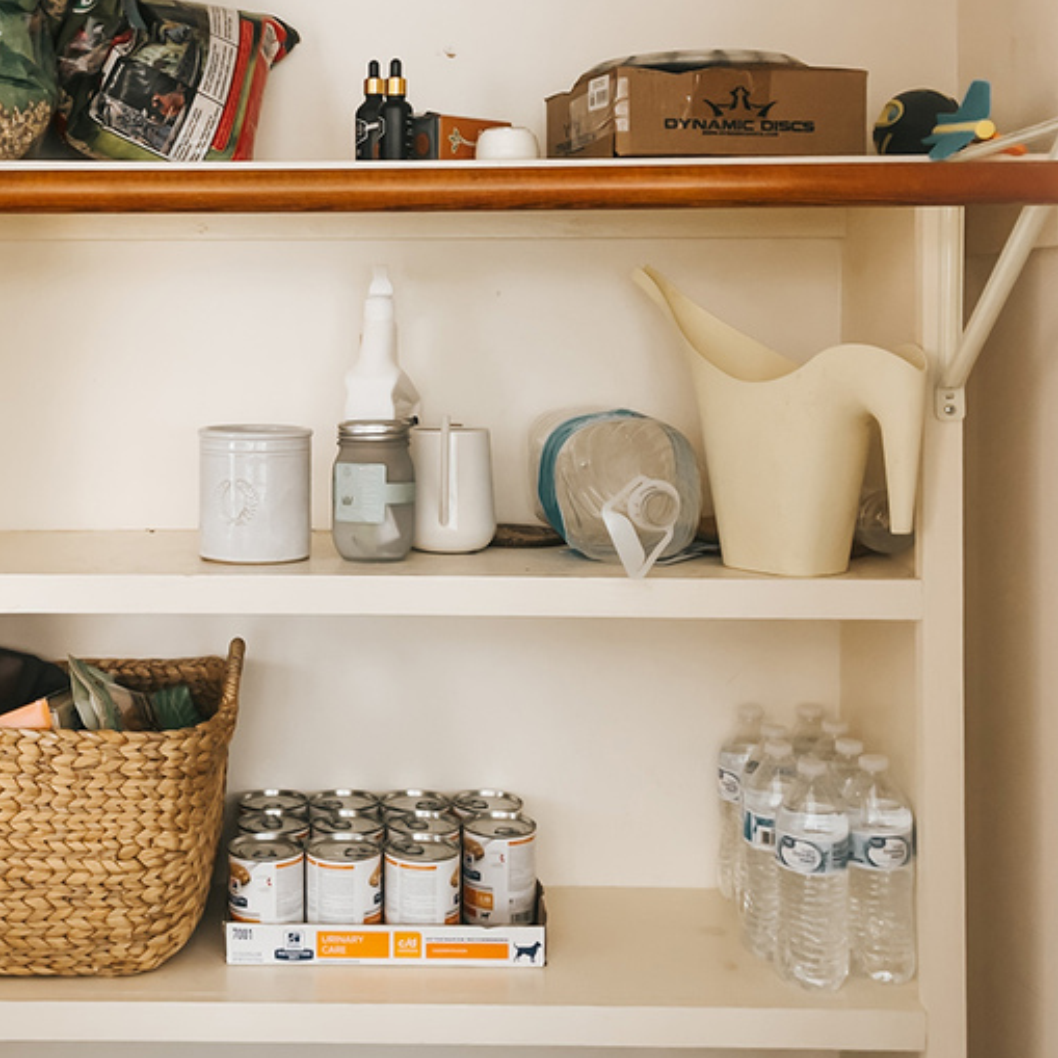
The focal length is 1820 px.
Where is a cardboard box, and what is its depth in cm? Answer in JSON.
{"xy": [709, 113], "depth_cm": 170.5}
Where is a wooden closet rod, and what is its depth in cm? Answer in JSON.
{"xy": [344, 188], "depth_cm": 158.4}
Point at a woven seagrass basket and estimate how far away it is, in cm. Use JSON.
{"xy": [61, 828], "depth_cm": 172.4}
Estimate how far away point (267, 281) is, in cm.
204.2
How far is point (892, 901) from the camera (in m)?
1.777
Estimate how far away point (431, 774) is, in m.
2.047
